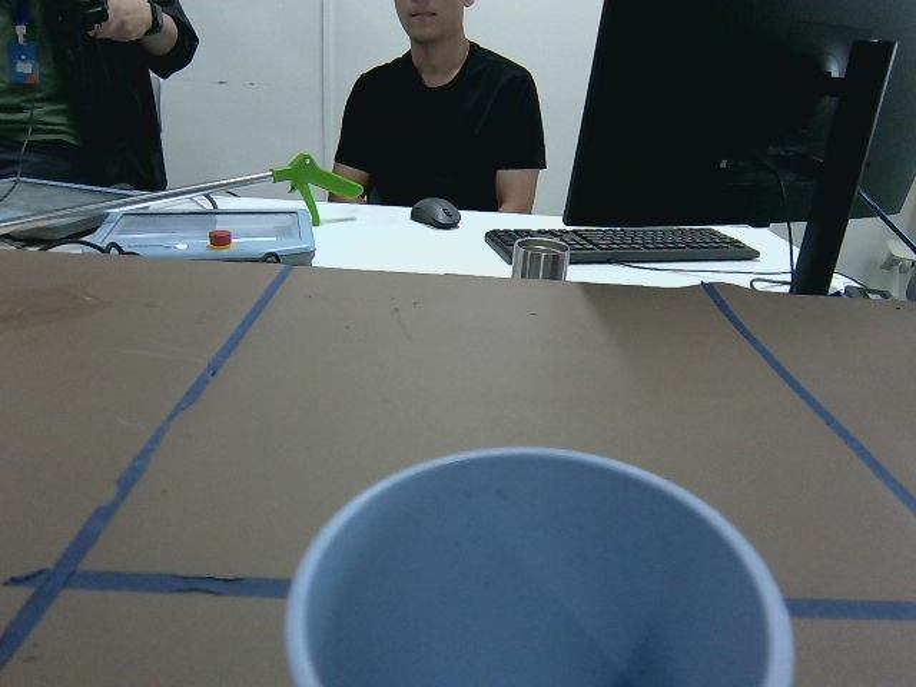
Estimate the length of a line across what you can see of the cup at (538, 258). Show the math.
Real size ≈ 5.6 cm
Endpoints: (513, 257), (569, 260)
Size in the image = √((569 - 513)² + (260 - 257)²) = 56 px
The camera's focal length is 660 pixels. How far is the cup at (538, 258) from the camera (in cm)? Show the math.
Depth = focal length · real size / size in the image = 660 · 5.6 / 56 = 66.0 cm
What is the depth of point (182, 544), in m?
0.286
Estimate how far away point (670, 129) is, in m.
0.672
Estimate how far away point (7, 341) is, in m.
0.449
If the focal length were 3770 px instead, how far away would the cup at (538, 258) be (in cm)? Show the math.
Depth = focal length · real size / size in the image = 3770 · 5.6 / 56 = 377.0 cm
